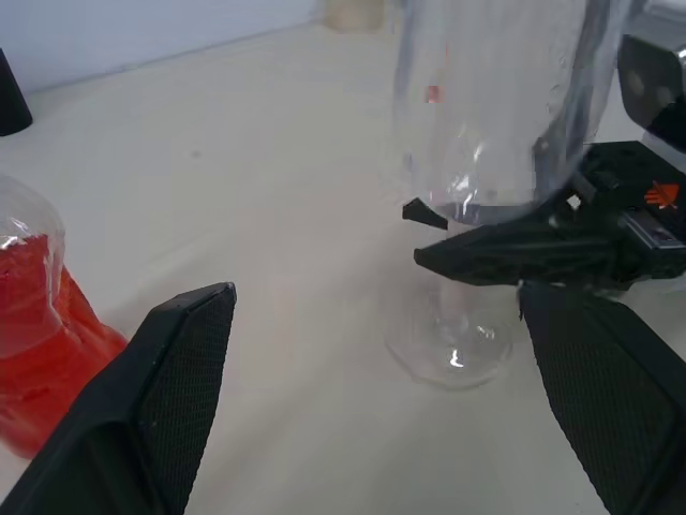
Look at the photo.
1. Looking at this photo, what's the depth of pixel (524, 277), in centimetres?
15.7cm.
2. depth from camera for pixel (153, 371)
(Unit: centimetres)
6.3cm.
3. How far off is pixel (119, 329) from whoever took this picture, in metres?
0.235m.
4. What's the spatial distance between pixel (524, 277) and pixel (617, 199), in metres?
0.041m.
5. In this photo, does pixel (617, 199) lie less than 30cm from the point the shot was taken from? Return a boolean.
True
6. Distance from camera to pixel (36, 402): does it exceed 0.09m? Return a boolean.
True
